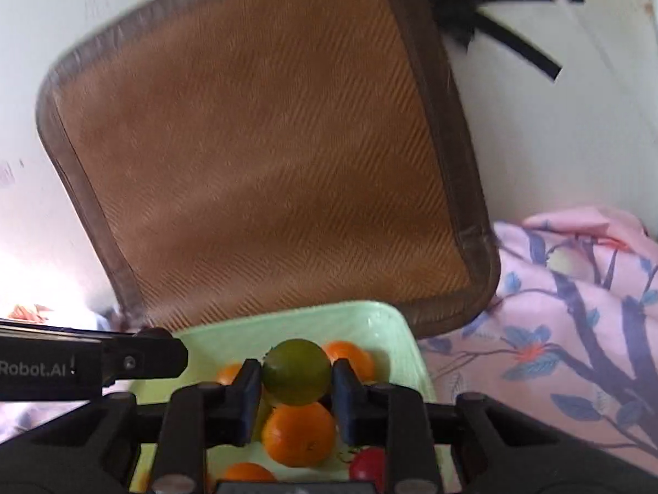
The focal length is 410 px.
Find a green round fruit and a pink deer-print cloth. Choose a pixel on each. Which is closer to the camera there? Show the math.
Green round fruit: at (296, 370), depth ≈ 13.6 cm
Pink deer-print cloth: at (605, 315), depth ≈ 24.1 cm
Depths: 13.6 < 24.1
Closer to the camera: green round fruit
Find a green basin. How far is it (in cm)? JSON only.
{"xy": [386, 332], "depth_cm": 24.6}
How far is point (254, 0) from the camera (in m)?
0.282
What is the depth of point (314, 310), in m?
0.272
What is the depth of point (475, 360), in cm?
25.9
